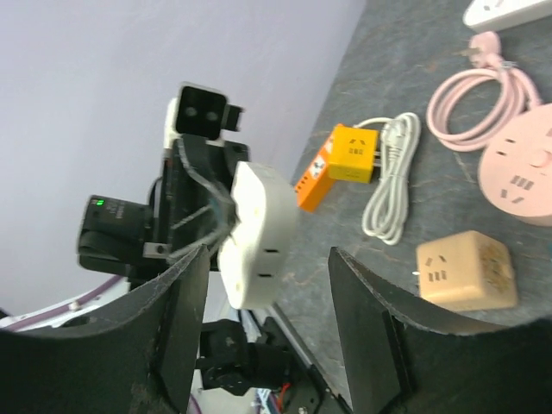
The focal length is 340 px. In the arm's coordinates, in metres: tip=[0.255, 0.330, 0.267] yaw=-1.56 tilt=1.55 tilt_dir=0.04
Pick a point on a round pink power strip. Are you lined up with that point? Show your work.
Round pink power strip: at (526, 168)
Going straight down, the gripper lands at: (269, 255)
Error right in the picture ≈ 0.057 m
Error up in the picture ≈ 0.123 m
Picture right, in the arm's axes = (cos(yaw), sin(yaw)) = (cos(-1.56), sin(-1.56)) = (0.011, -1.000)
Picture up, in the arm's axes = (-sin(yaw), cos(yaw)) = (1.000, 0.011)
Move = error right · picture right + error up · picture up = 0.057 · (0.011, -1.000) + 0.123 · (1.000, 0.011) = (0.124, -0.056) m
New position = tip + move = (0.255, 0.330) + (0.124, -0.056) = (0.379, 0.274) m
Length of the move = √(0.124² + (-0.056)²) = 0.136 m
Lined up (within 0.02 m)? 0.136 ≥ 0.02, so no
